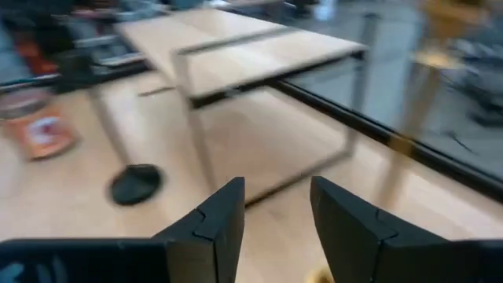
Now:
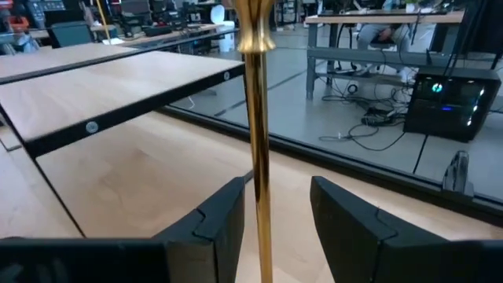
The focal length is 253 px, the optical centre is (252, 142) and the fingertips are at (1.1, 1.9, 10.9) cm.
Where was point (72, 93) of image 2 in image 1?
[217, 62]
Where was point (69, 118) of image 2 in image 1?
[216, 82]
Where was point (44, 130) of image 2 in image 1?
[202, 90]
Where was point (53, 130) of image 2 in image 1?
[210, 92]
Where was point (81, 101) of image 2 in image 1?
[223, 69]
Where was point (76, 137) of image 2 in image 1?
[217, 98]
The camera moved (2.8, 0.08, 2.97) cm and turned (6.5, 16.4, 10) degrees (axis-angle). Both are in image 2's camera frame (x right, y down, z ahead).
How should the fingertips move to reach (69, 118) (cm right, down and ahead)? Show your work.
Same point in image 1: (216, 82)
Lens distortion: small
Without the rotation = (216, 82) rotated by (-6.5, -16.4, -10) degrees = (130, 122)
Shift in x = 130 - 69 = 61 px
Pixels from centre = 130 - 252 = -122 px
Depth = (focal length · move right - pixels from centre · move ahead) / shift = (253 · 2.8 - (-122) · 2.97) / 61 = (708.4 - (-362.34)) / 61 = 1070.74 / 61 = 17.6 cm
Right of the camera = (x - centre x) · depth / focal length = (69 - 252) · 17.6 / 253 = -12.7 cm
Down from the camera = (y - centre y) · depth / focal length = (118 - 142) · 17.6 / 253 = -1.7 cm
Offset = (right, down, depth) - fingertips = (-12.7, -1.7, 17.6) - (1.1, 1.9, 10.9) = (-13.8, -3.6, 6.7) cm
Would the fingertips close on that exact spot? no
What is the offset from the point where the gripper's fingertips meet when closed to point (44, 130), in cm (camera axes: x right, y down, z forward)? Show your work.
Same point in image 1: (202, 90)
Lens distortion: small
Without the rotation = (202, 90) rotated by (-6.5, -16.4, -10) degrees = (115, 132)
Shift in x = 115 - 44 = 71 px
Pixels from centre = 115 - 252 = -137 px
Depth = (focal length · move right - pixels from centre · move ahead) / shift = (253 · 2.8 - (-137) · 2.97) / 71 = (708.4 - (-406.89)) / 71 = 1115.29 / 71 = 15.7 cm
Right of the camera ≈ -13.1 cm
Down from the camera ≈ -0.8 cm
Offset = (right, down, depth) - fingertips = (-13.1, -0.8, 15.7) - (1.1, 1.9, 10.9) = (-14.2, -2.7, 4.8) cm
Would the fingertips close on that exact spot? no
